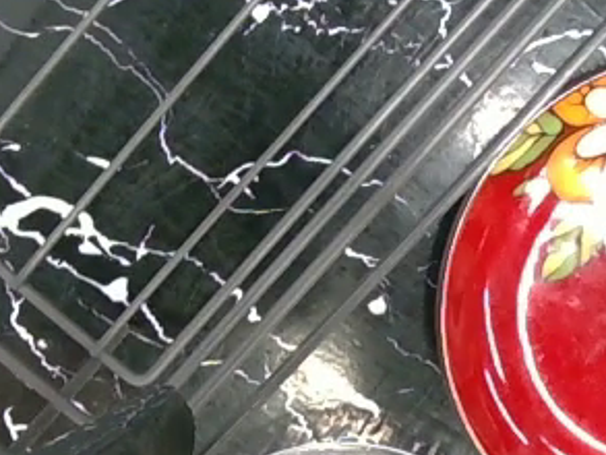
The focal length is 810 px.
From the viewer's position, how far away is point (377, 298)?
0.847ft

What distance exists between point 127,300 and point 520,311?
125 millimetres

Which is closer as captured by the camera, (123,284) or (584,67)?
(584,67)

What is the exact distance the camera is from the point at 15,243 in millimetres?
270

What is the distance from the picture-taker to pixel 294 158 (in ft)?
0.84

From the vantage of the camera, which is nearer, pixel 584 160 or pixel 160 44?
pixel 584 160

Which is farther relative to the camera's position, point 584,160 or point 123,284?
point 123,284

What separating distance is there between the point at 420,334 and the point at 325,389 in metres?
0.04

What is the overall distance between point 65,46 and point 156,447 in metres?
0.17

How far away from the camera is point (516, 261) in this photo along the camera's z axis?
0.805 feet

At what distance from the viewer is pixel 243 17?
0.26 metres

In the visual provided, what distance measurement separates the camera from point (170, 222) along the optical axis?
26.4 cm

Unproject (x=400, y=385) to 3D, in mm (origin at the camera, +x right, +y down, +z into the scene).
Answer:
(32, 52, 259)

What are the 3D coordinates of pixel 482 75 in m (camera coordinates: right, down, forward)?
(0.055, -0.046, 0.245)

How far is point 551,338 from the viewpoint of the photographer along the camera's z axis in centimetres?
24.7

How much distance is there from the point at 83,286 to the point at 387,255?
0.10 meters

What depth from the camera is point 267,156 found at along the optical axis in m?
0.26

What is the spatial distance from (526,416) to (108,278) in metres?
0.14

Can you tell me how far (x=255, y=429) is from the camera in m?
0.27

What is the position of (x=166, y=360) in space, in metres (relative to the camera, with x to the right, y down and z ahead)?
(-0.043, 0.043, 0.268)

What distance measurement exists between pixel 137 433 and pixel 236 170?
0.14 meters
